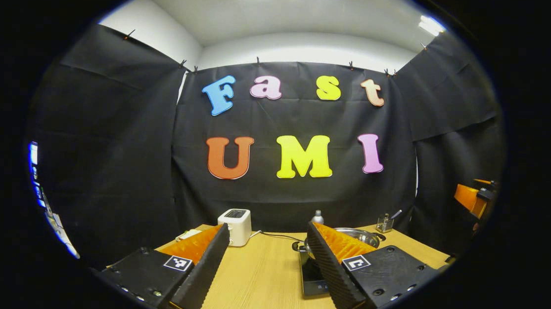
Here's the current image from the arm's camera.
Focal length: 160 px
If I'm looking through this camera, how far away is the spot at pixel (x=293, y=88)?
Looks like 1107 millimeters.
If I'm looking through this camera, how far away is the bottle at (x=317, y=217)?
Looks like 645 millimeters.
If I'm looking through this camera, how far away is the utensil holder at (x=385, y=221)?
Looks like 594 millimeters.
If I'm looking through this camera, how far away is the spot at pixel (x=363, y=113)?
Looks like 1021 millimeters.
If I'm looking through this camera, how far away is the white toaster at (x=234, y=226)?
Looks like 586 millimeters.
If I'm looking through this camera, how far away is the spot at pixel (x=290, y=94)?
Looks like 1096 millimeters.
